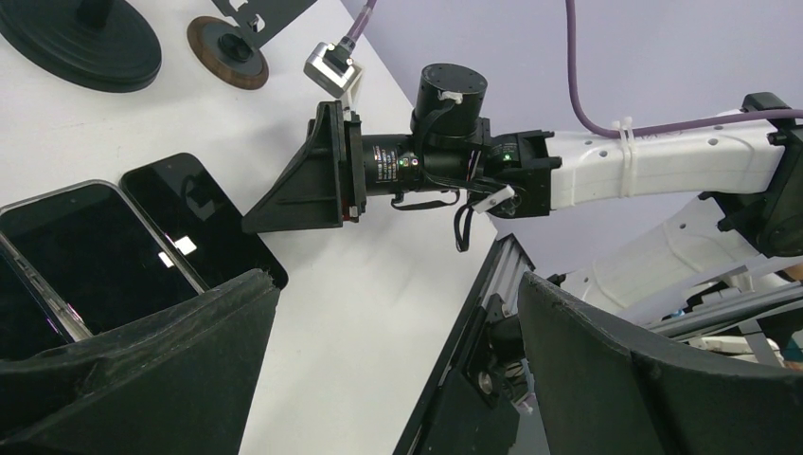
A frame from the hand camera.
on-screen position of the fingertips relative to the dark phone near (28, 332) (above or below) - above
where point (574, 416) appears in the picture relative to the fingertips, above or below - below
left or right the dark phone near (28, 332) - left
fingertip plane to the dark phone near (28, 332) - 16 millimetres
